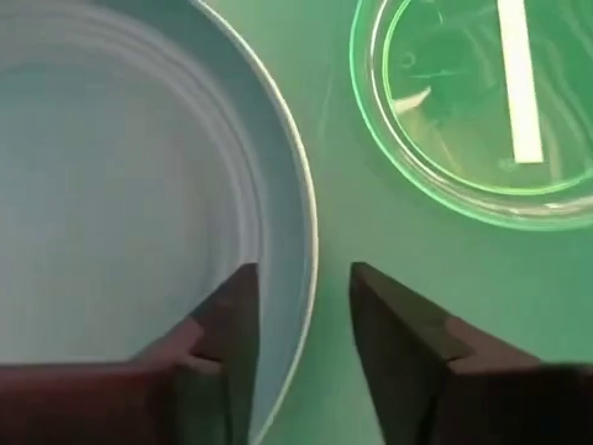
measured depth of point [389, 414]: 82 millimetres
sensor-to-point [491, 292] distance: 180 millimetres
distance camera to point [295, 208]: 161 millimetres
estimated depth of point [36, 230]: 169 millimetres
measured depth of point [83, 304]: 166 millimetres
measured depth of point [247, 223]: 167 millimetres
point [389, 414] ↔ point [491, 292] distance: 119 millimetres
